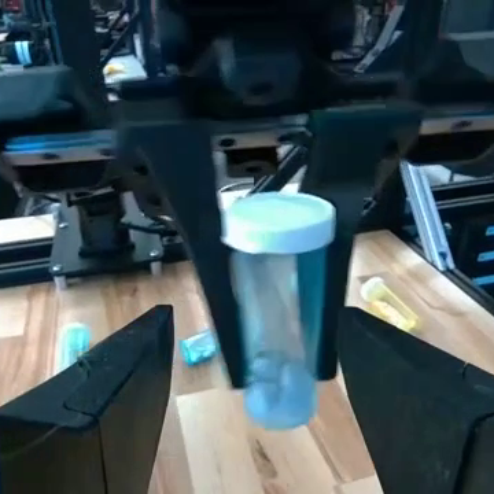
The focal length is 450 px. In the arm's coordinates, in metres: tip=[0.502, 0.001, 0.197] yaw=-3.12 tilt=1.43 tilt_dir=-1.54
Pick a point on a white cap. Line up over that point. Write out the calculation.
White cap: at (298, 214)
Going straight down, the gripper lands at: (265, 399)
Error right in the image ≈ 0.009 m
Error up in the image ≈ 0.018 m
Image right, in the arm's axes = (cos(yaw), sin(yaw)) = (cos(-3.12), sin(-3.12)) = (-1.000, -0.022)
Image up, in the arm's axes = (-sin(yaw), cos(yaw)) = (0.022, -1.000)
Move = error right · image right + error up · image up = 0.009 · (-1.000, -0.022) + 0.018 · (0.022, -1.000) = (-0.009, -0.018) m
New position = tip + move = (0.502, 0.001) + (-0.009, -0.018) = (0.493, -0.017) m
Distance to move = √((-0.009)² + (-0.018)²) = 0.02012 m
Lined up before the move (within 0.02 m)? 0.02012 ≥ 0.02, so no
